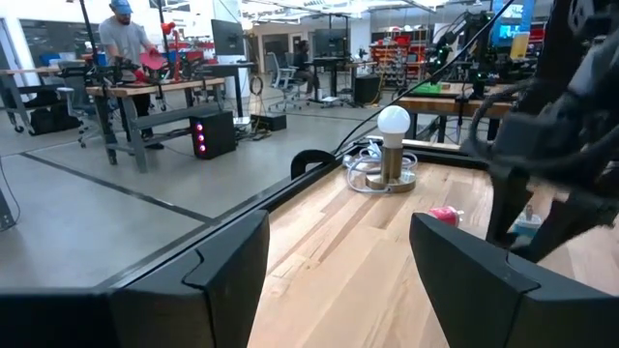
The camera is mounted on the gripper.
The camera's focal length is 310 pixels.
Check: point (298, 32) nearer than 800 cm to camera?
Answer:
yep
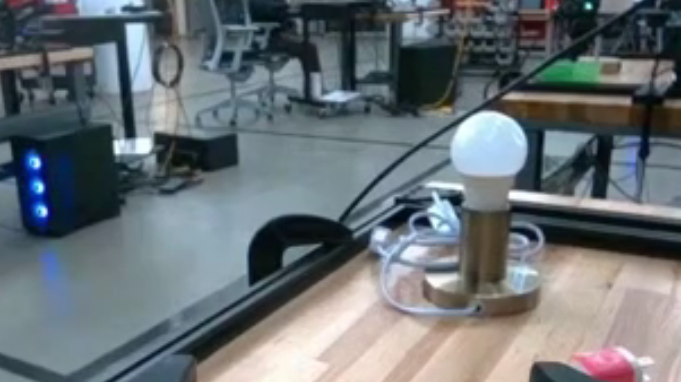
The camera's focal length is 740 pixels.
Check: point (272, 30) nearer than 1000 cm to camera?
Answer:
yep
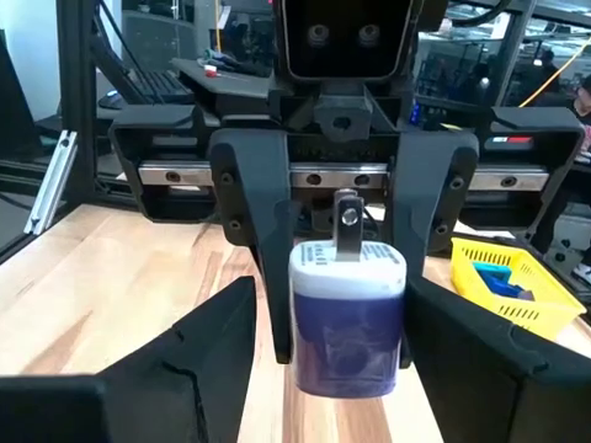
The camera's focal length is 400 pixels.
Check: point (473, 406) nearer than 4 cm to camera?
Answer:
nope
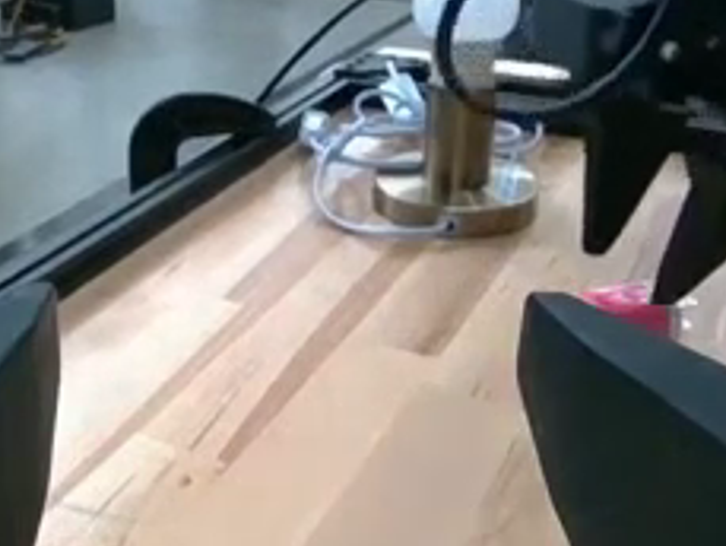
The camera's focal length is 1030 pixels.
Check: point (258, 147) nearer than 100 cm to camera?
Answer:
yep
